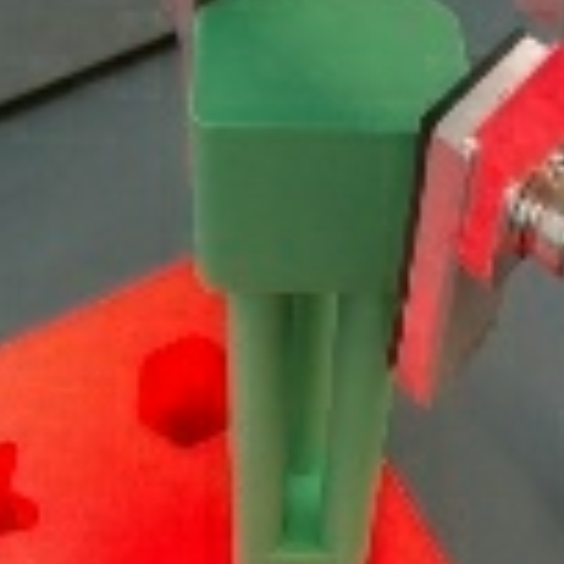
Operator: How far off is pixel (8, 323) from whoever took this picture?
[A] 244 mm [B] 351 mm
Robot: B
Operator: distance camera pixel (63, 301)
[A] 358 mm [B] 193 mm
Robot: A
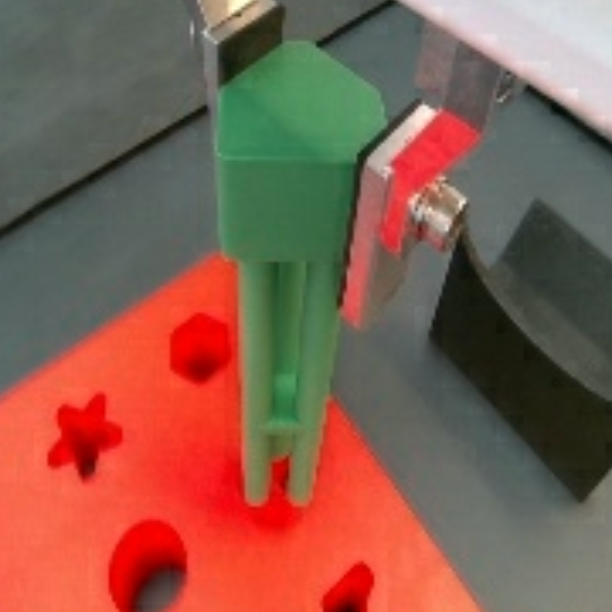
Operator: How far off is pixel (555, 511) from whoever took this picture?
[A] 572 mm [B] 311 mm
Robot: B
Operator: distance camera pixel (430, 583)
[A] 238 mm [B] 165 mm
Robot: A
